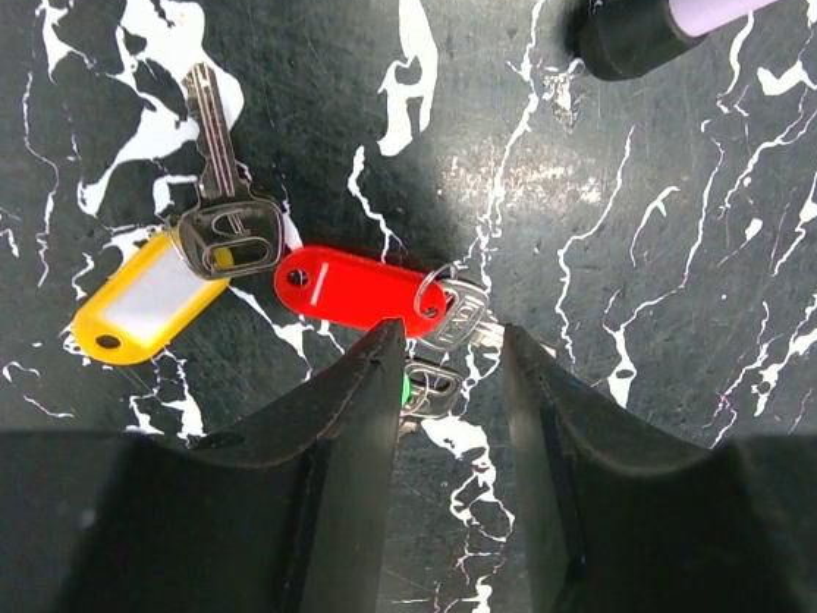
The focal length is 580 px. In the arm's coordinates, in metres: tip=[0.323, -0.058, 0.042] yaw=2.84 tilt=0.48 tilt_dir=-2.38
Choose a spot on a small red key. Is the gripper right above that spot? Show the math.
Small red key: pixel (338, 286)
Where the gripper would land: (434, 298)
Offset right in the image ≈ -0.027 m
Offset up in the image ≈ 0.006 m
Image right, in the arm's axes = (cos(yaw), sin(yaw)) = (cos(2.84), sin(2.84)) = (-0.955, 0.297)
Image up, in the arm's axes = (-sin(yaw), cos(yaw)) = (-0.297, -0.955)
Move = offset right × image right + offset up × image up = -0.027 × (-0.955, 0.297) + 0.006 × (-0.297, -0.955) = (0.024, -0.014) m
Goal = tip + move = (0.323, -0.058) + (0.024, -0.014) = (0.347, -0.072) m
Distance to move = √(0.024² + (-0.014)²) = 0.028 m
Lined up (within 0.02 m)? 0.028 ≥ 0.02, so no
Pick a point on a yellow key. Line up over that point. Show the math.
Yellow key: pixel (154, 296)
Where the gripper would land: (434, 298)
Offset right in the image ≈ -0.074 m
Offset up in the image ≈ 0.008 m
Image right, in the arm's axes = (cos(yaw), sin(yaw)) = (cos(2.84), sin(2.84)) = (-0.955, 0.297)
Image up, in the arm's axes = (-sin(yaw), cos(yaw)) = (-0.297, -0.955)
Move = offset right × image right + offset up × image up = -0.074 × (-0.955, 0.297) + 0.008 × (-0.297, -0.955) = (0.068, -0.030) m
Goal = tip + move = (0.323, -0.058) + (0.068, -0.030) = (0.391, -0.088) m
Distance to move = √(0.068² + (-0.030)²) = 0.074 m
Lined up before moving (within 0.02 m)? 0.074 ≥ 0.02, so no
